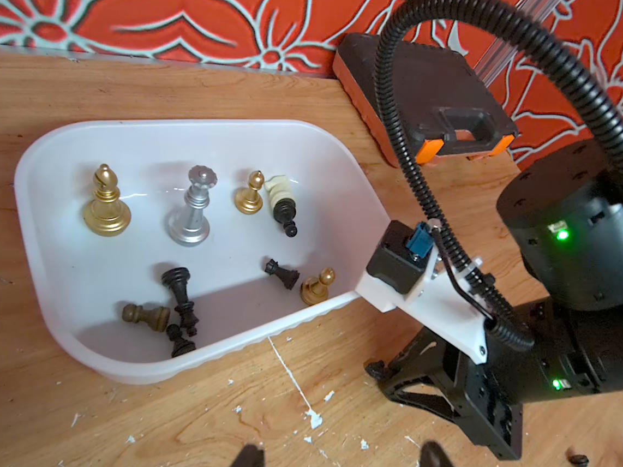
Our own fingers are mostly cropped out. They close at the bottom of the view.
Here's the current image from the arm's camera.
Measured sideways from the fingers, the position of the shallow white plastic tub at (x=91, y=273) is seventeen centimetres left.
